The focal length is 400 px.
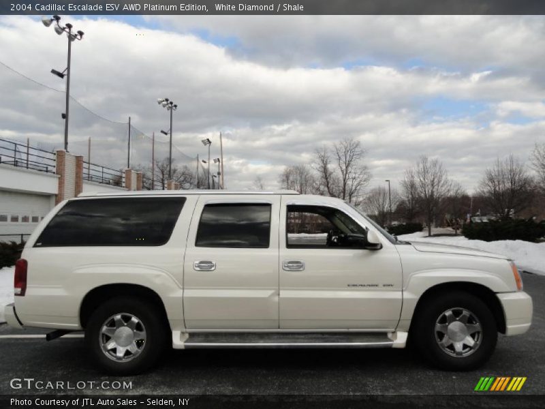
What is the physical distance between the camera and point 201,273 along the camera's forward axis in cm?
411

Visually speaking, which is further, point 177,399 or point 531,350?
point 531,350

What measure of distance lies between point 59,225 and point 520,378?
5.07 metres

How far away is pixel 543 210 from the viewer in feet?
116

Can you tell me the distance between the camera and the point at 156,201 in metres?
4.50

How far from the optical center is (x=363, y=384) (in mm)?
3895

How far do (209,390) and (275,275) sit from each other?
49.1 inches

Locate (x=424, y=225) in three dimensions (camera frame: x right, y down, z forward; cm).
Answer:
(2095, 286, 5519)

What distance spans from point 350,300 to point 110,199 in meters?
2.85

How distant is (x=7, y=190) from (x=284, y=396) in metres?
19.2

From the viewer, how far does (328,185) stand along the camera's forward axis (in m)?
33.9

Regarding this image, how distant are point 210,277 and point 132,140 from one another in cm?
3893

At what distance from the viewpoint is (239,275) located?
13.4ft

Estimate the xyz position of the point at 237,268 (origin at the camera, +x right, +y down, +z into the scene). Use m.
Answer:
(-0.36, 0.65, 4.11)

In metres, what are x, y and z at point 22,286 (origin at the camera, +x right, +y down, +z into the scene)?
(-2.61, 0.85, 4.18)

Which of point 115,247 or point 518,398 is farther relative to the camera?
point 115,247

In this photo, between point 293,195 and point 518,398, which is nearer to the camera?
point 518,398

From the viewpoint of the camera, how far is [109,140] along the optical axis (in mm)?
37000

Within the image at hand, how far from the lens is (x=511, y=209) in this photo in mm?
29188

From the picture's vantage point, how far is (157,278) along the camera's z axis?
4.10m

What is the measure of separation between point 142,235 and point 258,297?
1422mm
